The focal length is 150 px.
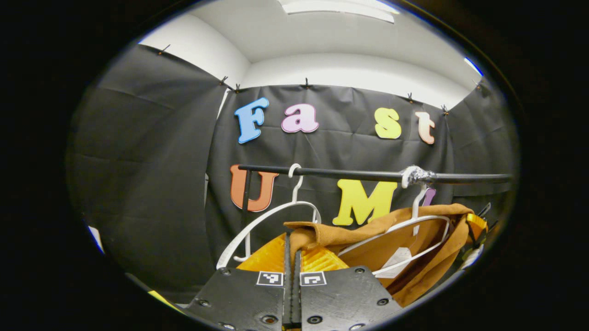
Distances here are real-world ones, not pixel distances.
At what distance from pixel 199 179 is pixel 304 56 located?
1.881 meters

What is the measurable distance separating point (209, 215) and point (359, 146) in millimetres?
1017

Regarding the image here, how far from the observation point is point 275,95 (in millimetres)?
848

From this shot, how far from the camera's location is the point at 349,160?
2.328 feet

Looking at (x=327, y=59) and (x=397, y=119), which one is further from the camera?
(x=327, y=59)

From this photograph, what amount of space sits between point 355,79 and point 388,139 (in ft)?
3.039

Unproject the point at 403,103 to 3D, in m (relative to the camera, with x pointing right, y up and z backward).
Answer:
(0.677, 0.472, -0.682)

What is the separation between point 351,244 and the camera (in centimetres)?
13.8

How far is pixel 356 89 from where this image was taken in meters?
0.765

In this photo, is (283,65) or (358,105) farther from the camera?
(283,65)

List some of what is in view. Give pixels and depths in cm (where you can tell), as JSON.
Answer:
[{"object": "black rail", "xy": [349, 174], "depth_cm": 22.2}, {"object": "white hanger", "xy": [414, 220]}]

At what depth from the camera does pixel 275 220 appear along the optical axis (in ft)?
2.412

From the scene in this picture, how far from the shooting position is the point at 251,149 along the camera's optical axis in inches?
32.23

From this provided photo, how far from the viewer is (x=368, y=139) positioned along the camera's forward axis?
70.6cm

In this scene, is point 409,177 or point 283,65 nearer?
point 409,177

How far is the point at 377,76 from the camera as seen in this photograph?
1.063 metres

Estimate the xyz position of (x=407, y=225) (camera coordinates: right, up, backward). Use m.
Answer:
(0.151, -0.090, -0.147)

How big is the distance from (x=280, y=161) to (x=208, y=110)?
60.9 cm
